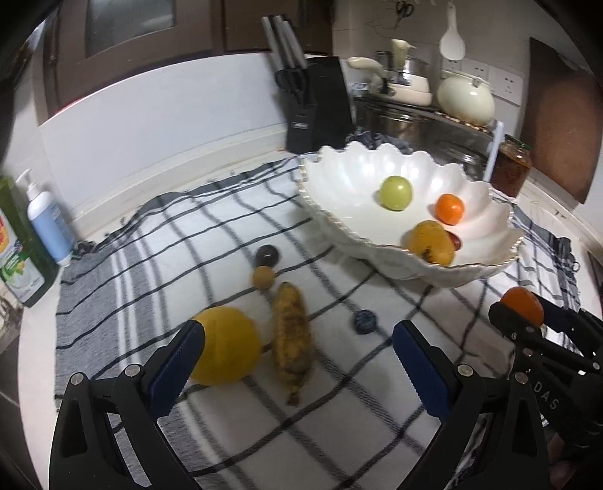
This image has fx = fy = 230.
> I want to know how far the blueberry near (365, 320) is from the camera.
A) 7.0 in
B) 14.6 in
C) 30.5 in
A)
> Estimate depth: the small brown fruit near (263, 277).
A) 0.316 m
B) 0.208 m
B)
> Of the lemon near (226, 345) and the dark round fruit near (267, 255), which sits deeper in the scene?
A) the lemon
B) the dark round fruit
B)
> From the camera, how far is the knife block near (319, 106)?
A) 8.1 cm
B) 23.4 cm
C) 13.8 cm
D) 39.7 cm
D)
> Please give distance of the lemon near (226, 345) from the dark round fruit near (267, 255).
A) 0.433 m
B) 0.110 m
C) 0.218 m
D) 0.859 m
B)
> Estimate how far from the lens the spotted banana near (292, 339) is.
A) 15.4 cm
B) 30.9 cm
A)
